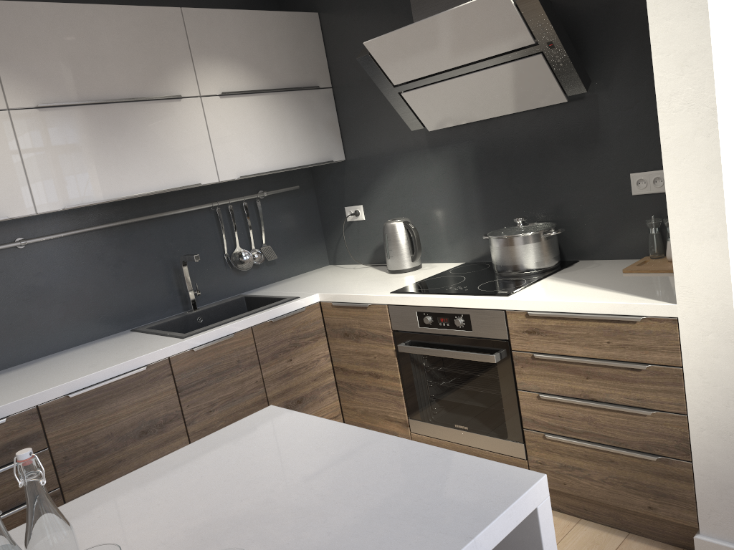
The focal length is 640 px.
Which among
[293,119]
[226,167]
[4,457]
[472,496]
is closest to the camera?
[472,496]

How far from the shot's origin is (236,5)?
3.44 m

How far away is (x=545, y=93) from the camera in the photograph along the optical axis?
251cm

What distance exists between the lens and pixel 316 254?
12.5ft

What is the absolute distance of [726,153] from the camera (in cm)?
171

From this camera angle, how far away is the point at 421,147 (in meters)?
3.16

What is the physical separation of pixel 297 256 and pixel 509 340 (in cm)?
169

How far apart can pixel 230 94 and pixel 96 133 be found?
0.70 metres

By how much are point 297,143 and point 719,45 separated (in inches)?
82.4

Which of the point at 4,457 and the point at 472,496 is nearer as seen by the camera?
the point at 472,496

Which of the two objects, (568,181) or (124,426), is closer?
(124,426)

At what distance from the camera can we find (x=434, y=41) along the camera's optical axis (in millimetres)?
2530

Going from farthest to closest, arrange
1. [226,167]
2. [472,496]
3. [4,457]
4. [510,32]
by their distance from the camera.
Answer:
[226,167] → [510,32] → [4,457] → [472,496]

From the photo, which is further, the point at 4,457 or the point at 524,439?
the point at 524,439

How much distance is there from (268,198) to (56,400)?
5.54 ft

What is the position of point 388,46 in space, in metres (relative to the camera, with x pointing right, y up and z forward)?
(0.09, 0.96, 2.66)

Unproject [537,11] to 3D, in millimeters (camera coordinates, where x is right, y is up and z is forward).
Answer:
(593, 920, 2215)

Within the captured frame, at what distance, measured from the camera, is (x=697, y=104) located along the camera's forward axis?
5.55ft

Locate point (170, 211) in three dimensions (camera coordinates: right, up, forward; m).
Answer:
(-0.97, 0.31, 3.12)

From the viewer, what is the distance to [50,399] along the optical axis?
222 cm

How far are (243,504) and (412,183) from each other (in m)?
2.32

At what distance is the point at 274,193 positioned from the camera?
3.56 m

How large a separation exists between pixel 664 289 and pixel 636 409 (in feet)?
1.29
